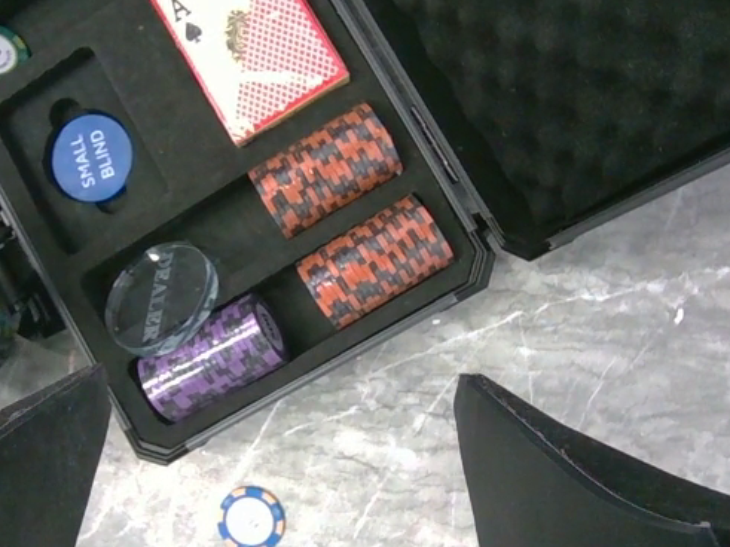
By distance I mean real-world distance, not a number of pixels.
| the spot at pixel [580, 42]–the spot at pixel [287, 149] distance | 14cm |
| the spot at pixel [207, 463] distance from viewpoint | 37cm |
| the spot at pixel [580, 42] observed depth | 27cm |
